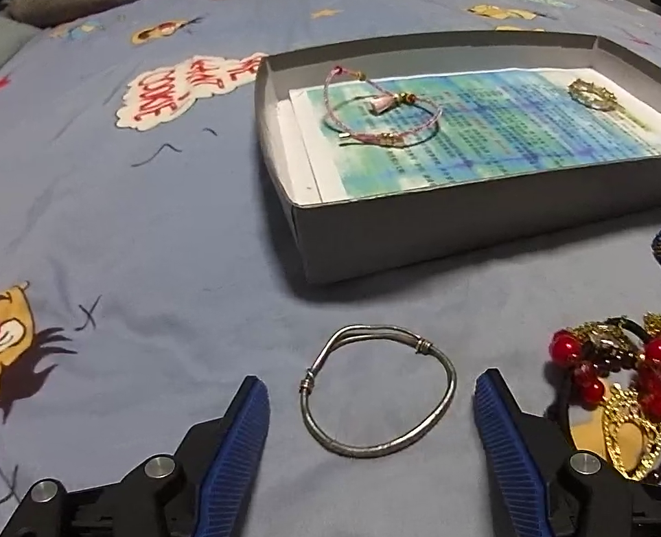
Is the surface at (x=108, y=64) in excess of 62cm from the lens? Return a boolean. false
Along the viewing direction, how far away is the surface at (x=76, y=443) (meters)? 0.110m
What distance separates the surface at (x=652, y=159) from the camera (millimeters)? 138mm
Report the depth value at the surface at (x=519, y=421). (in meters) 0.082m
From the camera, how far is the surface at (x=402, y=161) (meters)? 0.209m
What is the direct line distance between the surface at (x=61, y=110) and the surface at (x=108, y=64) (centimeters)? 14.0cm
